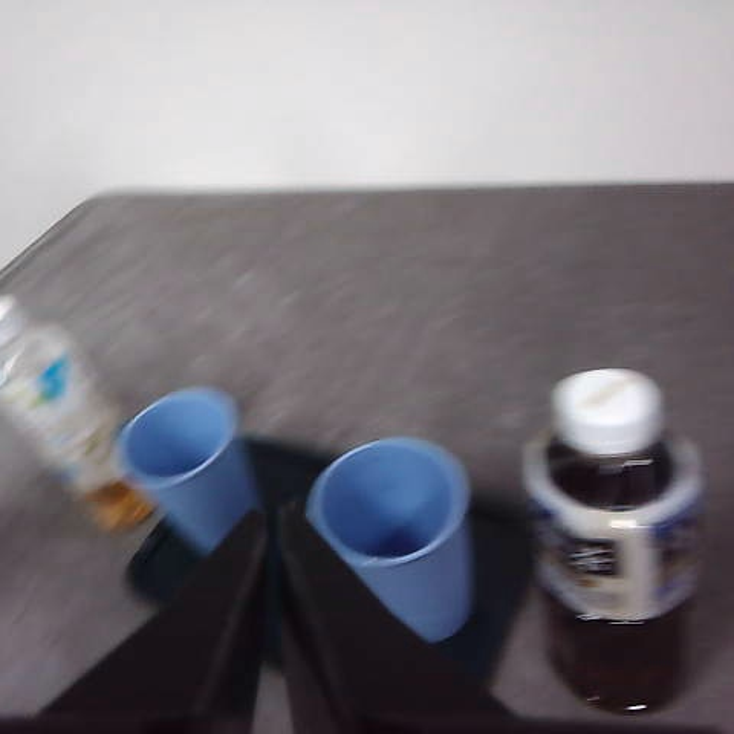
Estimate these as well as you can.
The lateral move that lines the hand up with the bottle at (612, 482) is 12.7 cm to the right.
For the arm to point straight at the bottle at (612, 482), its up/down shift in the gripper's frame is 6.2 cm down.
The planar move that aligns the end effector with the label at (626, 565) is 13.8 cm to the right and 9.7 cm down.
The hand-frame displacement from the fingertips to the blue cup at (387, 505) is 6.9 cm to the right, 15.2 cm down and 24.5 cm forward.
